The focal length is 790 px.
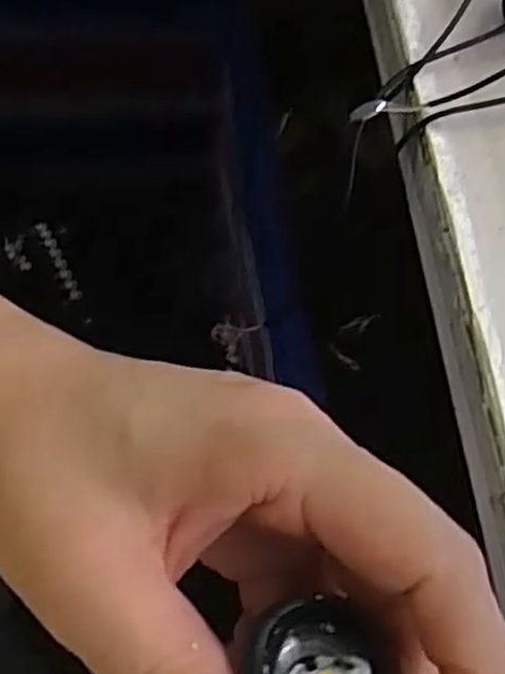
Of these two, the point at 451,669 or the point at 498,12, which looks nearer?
the point at 451,669

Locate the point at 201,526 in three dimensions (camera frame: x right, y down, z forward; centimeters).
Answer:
(-1.0, 3.5, 14.9)

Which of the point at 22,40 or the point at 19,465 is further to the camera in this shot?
the point at 22,40

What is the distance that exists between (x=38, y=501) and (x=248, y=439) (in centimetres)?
4.1

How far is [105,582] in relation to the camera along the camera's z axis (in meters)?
0.139

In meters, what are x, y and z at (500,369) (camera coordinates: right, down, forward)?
(0.082, 0.011, 0.266)

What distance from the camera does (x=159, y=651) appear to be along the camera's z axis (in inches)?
5.53

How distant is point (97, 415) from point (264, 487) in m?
0.036

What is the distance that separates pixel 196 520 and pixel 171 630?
19 millimetres

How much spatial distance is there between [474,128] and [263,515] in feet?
0.736

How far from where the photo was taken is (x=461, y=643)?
0.134 m

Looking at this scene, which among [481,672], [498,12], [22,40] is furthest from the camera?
[22,40]

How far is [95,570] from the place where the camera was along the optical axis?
0.139 metres

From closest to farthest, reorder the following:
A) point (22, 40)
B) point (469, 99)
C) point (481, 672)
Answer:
point (481, 672), point (469, 99), point (22, 40)

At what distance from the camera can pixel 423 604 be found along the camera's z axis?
0.447 ft

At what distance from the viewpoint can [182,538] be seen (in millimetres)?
150

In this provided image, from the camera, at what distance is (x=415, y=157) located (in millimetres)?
319

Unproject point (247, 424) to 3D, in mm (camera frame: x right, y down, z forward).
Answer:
(-1, 16, 150)

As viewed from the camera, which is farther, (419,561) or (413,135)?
(413,135)

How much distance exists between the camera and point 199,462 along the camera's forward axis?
0.148 m

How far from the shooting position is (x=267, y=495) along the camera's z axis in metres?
0.146

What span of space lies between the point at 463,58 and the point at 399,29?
0.032m

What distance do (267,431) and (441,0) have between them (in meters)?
0.280
